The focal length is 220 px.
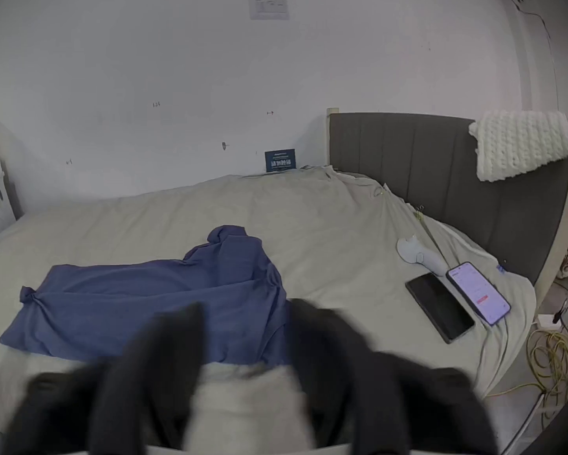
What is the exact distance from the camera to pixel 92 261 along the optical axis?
454 millimetres

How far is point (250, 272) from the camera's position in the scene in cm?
42.6

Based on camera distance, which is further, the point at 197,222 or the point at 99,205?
the point at 99,205

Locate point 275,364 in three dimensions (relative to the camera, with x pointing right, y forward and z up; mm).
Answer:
(-5, 271, -187)

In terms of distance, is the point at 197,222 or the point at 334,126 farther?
the point at 334,126

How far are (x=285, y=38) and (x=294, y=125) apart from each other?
516 millimetres

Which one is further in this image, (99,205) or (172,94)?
(172,94)

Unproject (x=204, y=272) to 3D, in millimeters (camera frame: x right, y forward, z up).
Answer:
(-162, 439, -96)

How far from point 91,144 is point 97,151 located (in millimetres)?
54

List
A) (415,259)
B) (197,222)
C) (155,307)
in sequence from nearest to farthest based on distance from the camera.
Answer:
(155,307) → (415,259) → (197,222)

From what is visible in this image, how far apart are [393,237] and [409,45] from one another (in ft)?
5.172

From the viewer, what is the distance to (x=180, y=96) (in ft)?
3.066

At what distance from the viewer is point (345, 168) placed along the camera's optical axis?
1036 millimetres

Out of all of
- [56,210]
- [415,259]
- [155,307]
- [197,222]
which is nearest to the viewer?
[155,307]

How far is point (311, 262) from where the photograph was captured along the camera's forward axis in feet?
1.570

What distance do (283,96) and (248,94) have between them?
7.67 inches

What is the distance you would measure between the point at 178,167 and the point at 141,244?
0.686m

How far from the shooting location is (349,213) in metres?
0.652

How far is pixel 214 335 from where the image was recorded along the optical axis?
295 mm

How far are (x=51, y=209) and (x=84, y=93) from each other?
28.87 inches

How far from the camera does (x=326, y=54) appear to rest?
40.55 inches

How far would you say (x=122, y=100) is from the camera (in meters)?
0.838

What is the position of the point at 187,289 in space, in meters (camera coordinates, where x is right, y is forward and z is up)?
(-0.182, 0.396, -0.124)
